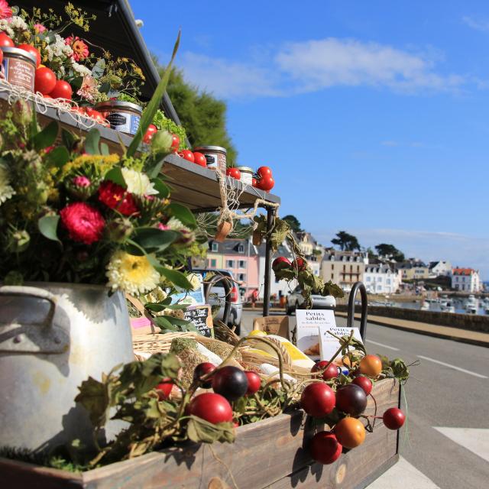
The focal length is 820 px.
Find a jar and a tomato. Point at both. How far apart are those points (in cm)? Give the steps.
Jar: pixel (121, 115), depth ≈ 173.7 cm
Tomato: pixel (211, 408), depth ≈ 120.8 cm
Offset across the image ≈ 55.5 cm
Depth offset = 173.7 - 120.8 = 52.9 cm
Straight-line distance = √(offset across the image² + depth offset²) = √(55.5² + 52.9²) = 76.7 cm
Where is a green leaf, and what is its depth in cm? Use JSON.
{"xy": [152, 105], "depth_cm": 128.6}
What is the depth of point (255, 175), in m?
2.209
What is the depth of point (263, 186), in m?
2.189
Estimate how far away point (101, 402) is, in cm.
114.7
